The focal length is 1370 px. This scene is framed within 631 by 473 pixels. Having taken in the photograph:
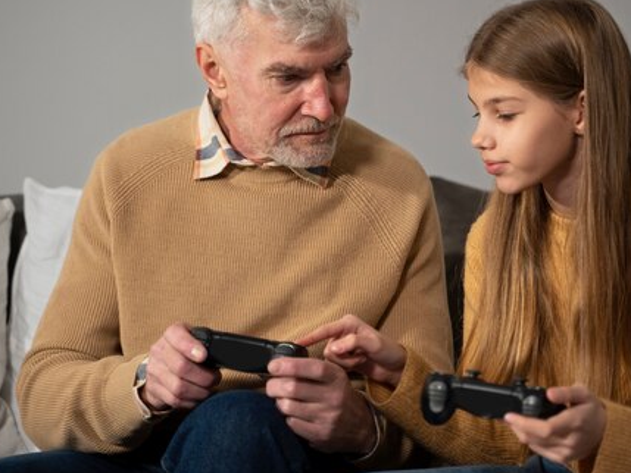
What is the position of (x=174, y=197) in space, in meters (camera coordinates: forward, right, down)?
(2.03, -0.21, -0.06)

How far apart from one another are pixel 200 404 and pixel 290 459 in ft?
0.43

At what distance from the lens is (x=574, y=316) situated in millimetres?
1869

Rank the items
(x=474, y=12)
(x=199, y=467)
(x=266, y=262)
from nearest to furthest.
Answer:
(x=199, y=467)
(x=266, y=262)
(x=474, y=12)

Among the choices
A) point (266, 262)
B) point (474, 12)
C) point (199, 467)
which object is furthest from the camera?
point (474, 12)

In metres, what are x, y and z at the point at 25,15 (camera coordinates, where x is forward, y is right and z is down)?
(2.92, -0.61, -0.47)

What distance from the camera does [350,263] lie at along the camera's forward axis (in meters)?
2.01

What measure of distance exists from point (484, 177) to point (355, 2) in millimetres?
1065

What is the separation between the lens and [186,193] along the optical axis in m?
2.03

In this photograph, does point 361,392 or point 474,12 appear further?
point 474,12

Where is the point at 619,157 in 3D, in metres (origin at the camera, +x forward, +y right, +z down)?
(1.83, 0.41, -0.11)

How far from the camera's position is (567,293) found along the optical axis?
191 centimetres

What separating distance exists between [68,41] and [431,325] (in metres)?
1.25

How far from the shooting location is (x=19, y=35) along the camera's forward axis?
115 inches

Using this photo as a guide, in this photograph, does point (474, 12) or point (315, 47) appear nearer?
point (315, 47)

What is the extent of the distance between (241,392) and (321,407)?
0.33ft

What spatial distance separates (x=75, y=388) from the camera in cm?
191

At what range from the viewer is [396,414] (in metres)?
1.79

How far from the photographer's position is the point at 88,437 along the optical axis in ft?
6.27

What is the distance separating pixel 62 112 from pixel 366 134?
1010 millimetres

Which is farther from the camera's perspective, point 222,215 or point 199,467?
point 222,215

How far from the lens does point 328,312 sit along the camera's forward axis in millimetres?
1978

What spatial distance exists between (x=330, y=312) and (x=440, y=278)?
0.21m
